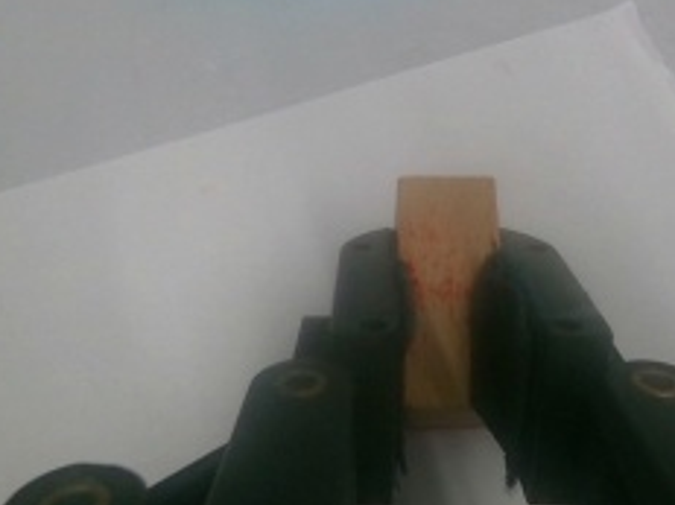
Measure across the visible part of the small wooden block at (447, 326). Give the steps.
Real size ≈ 3.7 cm
Opposite edges: (447, 176), (447, 427)
Size in pixels = 427 − 176 = 251 px
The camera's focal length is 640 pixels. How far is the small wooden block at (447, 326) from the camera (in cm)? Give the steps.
Distance = focal length × real size ÷ size in pixels = 640 × 3.7 ÷ 251 = 9.4 cm
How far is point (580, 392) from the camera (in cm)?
7.4
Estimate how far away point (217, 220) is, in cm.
11.7
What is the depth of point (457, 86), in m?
0.131
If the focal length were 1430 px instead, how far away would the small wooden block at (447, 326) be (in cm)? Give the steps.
Distance = focal length × real size ÷ size in pixels = 1430 × 3.7 ÷ 251 = 21.1 cm
